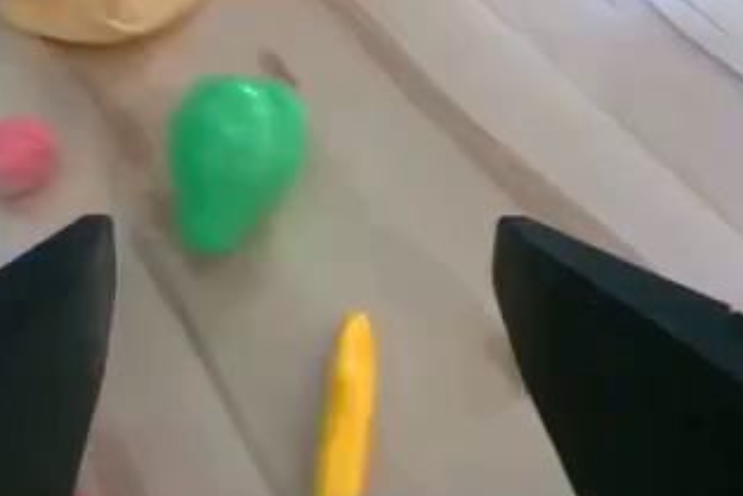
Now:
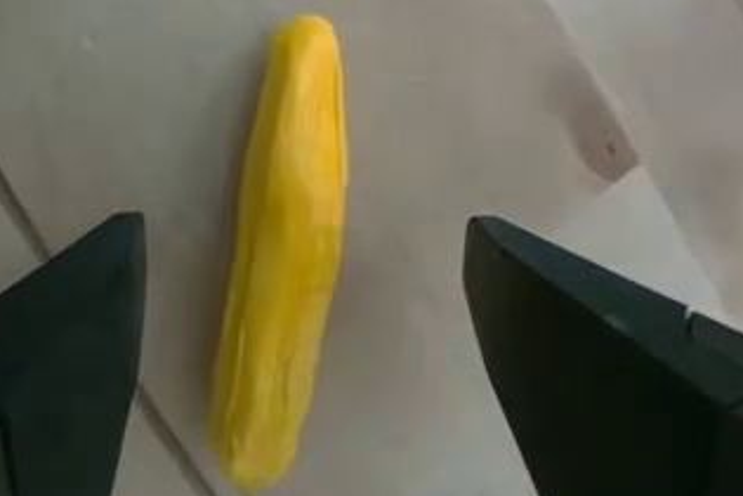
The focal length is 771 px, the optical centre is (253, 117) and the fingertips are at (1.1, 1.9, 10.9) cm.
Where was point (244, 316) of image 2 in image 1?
[322, 440]
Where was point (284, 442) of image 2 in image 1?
out of view
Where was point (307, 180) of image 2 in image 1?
[353, 372]
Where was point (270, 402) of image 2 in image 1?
[336, 480]
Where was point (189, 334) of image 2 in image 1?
[301, 459]
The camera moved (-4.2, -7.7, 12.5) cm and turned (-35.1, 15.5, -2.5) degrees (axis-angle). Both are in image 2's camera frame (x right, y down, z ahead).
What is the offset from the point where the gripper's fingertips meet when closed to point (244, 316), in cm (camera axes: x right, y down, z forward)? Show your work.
In image 1: (322, 440)
Lens distortion: small
Corrected for the turn = (322, 440) rotated by (35.1, -15.5, 2.5) degrees = (104, -56)
Disparity in y = -56 − 316 = -372 px
Pixels from centre = -56 − 117 = -173 px
Depth = (focal length × move down − pixels from centre × move ahead) / disparity = (771 × (-7.7) − (-173) × 12.5) / (-372) = (-5936.7 − (-2162.5)) / (-372) = -3774.2 / (-372) = 10.1 cm
Right of the camera = (x − centre x) × depth / focal length = (244 − 253) × 10.1 / 771 = -0.1 cm
Down from the camera = (y − centre y) × depth / focal length = (316 − 117) × 10.1 / 771 = 2.6 cm
Offset = (right, down, depth) − fingertips = (-0.1, 2.6, 10.1) − (1.1, 1.9, 10.9) = (-1.2, 0.7, -0.8) cm
Would closing now pinch that exact spot? yes
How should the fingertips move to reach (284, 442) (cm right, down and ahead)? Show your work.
In image 1: out of view, so can't triangulate
Depth ≈ 10.2 cm
Right of the camera = (x − centre x) × depth / focal length = (284 − 253) × 10.2 / 771 = 0.4 cm
Down from the camera = (y − centre y) × depth / focal length = (442 − 117) × 10.2 / 771 = 4.3 cm
Offset = (right, down, depth) − fingertips = (0.4, 4.3, 10.2) − (1.1, 1.9, 10.9) = (-0.7, 2.4, -0.7) cm
Would closing now pinch that exact spot? no
